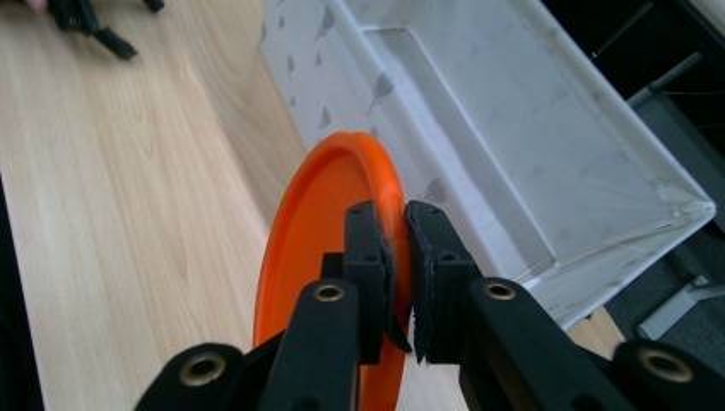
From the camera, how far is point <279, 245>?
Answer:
241 mm
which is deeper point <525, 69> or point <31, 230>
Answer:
point <525, 69>
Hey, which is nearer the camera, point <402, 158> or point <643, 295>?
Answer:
point <402, 158>
